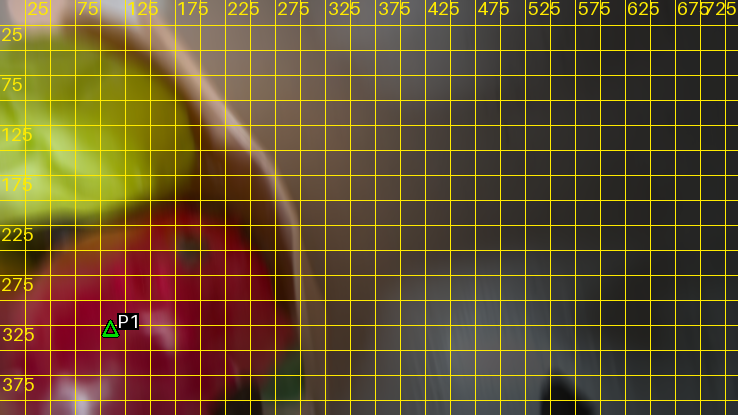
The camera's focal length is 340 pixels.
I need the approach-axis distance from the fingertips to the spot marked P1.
1.0 cm
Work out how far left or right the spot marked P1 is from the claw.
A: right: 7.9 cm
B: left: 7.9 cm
B
